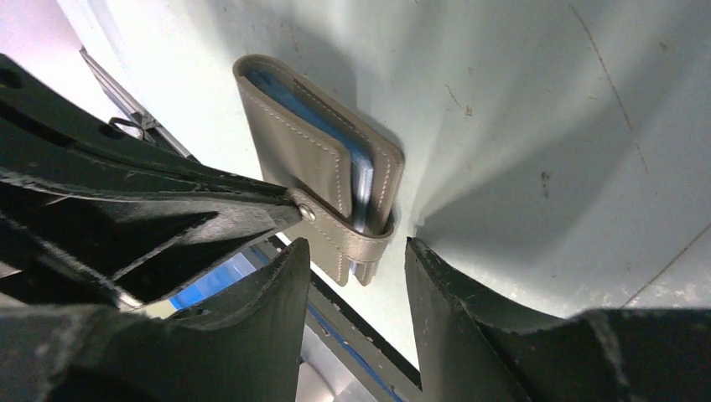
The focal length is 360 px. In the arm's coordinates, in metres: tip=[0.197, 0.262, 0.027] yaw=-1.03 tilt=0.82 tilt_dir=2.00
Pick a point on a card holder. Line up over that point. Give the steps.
Card holder: pixel (304, 158)
Where the gripper would land: (362, 239)
Error right in the picture ≈ -0.025 m
Error up in the picture ≈ 0.032 m
Picture right, in the arm's axes = (cos(yaw), sin(yaw)) = (cos(-1.03), sin(-1.03)) = (0.515, -0.857)
Picture up, in the arm's axes = (-sin(yaw), cos(yaw)) = (0.857, 0.515)
Move = error right * picture right + error up * picture up = -0.025 * (0.515, -0.857) + 0.032 * (0.857, 0.515) = (0.015, 0.038) m
Target = tip + move = (0.197, 0.262) + (0.015, 0.038) = (0.212, 0.300) m
Length of the move = sqrt(0.015^2 + 0.038^2) = 0.041 m
Lined up before moving (within 0.02 m)? 0.041 >= 0.02, so no
